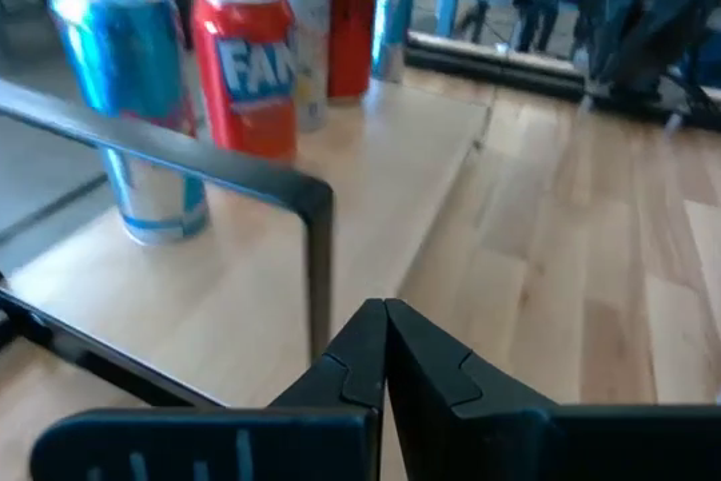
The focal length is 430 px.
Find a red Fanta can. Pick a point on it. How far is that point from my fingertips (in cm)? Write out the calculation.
Where the fingertips would meet: pixel (386, 320), depth ≈ 11.0 cm
Red Fanta can: pixel (243, 28), depth ≈ 25.1 cm
Ahead = object depth − fingertip depth = 25.1 − 11.0 = 14.1 cm
Right of the fingertips ≈ -7.0 cm
Down from the fingertips ≈ -14.5 cm
Distance = √(ahead² + right² + down²) = √(14.1² + (-7.0)² + (-14.5)²) = 21.4 cm
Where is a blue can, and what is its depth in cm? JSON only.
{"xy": [391, 42], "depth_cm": 54.6}
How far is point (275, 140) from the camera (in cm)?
30.7
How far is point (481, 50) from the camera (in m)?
0.70
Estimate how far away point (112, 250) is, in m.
0.26
